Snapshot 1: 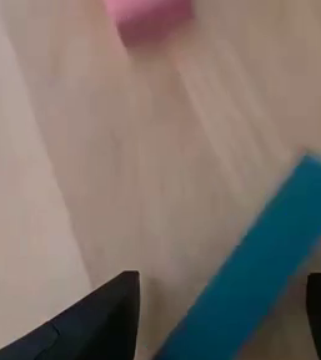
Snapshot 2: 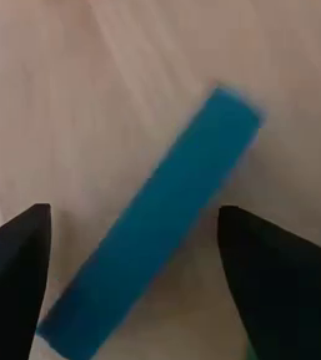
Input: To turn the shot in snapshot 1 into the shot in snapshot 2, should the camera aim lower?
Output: yes
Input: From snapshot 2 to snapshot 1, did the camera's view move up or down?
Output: up
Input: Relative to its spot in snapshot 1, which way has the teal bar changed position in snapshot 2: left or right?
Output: left
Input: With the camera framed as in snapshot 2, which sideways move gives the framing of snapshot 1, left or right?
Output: left
